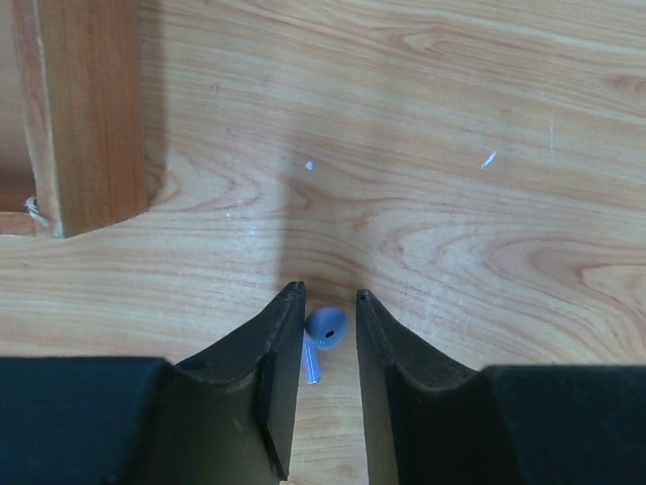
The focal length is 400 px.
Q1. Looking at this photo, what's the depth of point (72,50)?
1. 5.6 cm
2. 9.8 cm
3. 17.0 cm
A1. 2

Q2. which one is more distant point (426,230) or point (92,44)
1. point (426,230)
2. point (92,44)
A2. 1

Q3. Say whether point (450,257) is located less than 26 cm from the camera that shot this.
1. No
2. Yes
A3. 2

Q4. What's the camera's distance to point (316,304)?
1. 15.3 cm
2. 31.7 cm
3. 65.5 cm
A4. 1

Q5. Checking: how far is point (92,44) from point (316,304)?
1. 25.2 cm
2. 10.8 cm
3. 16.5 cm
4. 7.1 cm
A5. 2

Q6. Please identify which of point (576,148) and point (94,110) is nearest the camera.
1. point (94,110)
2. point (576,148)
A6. 1

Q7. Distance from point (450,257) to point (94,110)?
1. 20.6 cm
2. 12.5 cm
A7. 2

